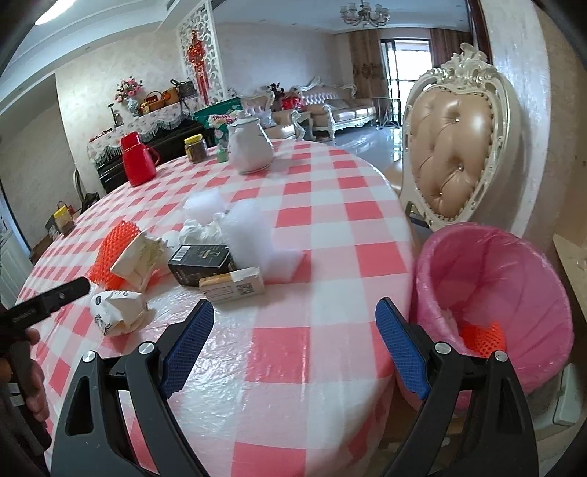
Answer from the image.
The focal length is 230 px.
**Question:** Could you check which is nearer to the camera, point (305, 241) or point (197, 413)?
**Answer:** Point (197, 413)

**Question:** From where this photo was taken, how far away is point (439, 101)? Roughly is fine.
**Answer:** About 45 cm

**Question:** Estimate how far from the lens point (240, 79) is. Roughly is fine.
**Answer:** About 294 cm

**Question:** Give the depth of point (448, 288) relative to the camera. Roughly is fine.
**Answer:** About 30 cm

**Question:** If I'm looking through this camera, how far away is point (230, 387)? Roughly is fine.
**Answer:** About 16 cm

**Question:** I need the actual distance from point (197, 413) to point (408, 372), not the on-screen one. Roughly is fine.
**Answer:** About 18 cm

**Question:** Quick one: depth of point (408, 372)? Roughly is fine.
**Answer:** About 7 cm

